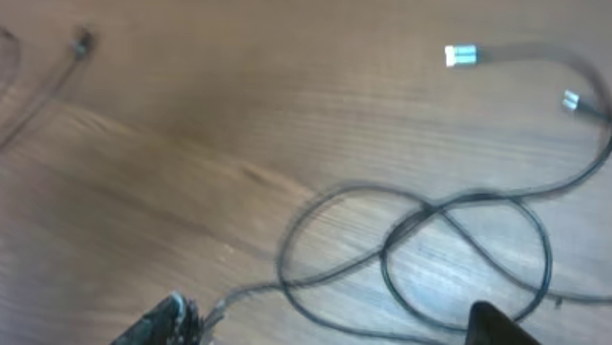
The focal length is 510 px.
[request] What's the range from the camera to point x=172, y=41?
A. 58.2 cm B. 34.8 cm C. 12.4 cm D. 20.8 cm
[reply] A
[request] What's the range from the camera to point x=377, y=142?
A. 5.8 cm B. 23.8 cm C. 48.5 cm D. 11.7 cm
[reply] C
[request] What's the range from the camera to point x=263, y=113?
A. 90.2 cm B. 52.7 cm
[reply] B
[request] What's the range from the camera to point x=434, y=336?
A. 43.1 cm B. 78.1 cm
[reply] A
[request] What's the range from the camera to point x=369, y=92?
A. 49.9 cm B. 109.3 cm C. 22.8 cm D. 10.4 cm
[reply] A
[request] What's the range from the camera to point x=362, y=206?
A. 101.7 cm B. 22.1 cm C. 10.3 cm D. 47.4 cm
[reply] D
